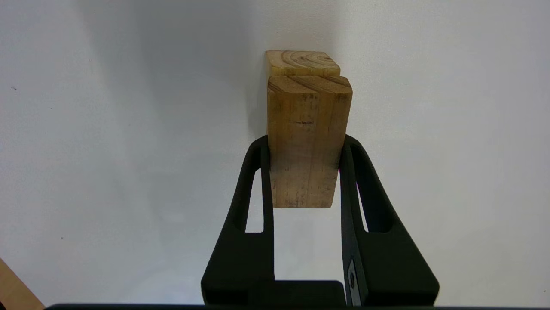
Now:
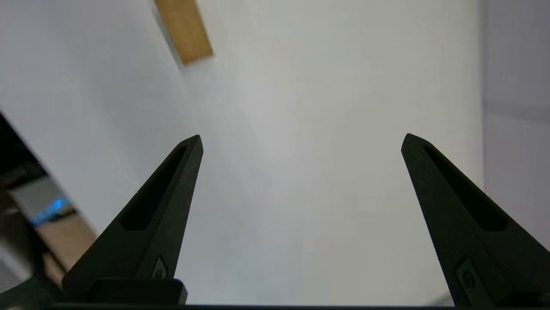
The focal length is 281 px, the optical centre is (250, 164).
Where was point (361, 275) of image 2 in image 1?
out of view
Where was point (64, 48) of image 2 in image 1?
[119, 41]
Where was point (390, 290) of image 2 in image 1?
out of view
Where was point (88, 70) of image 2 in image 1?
[144, 80]
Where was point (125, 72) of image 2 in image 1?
[194, 93]
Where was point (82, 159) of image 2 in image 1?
[105, 192]
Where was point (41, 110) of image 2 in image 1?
[64, 120]
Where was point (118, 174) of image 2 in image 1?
[146, 215]
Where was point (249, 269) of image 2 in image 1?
out of view
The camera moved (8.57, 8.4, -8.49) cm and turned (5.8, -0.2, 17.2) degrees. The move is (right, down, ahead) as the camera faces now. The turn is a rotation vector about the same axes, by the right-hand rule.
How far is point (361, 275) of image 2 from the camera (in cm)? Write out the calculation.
Same point in image 1: out of view, so can't triangulate
Depth: about 63.3 cm
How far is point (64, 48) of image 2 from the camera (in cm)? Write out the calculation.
Same point in image 1: (119, 41)
Lens distortion: too large to triangulate
Depth: about 26.7 cm
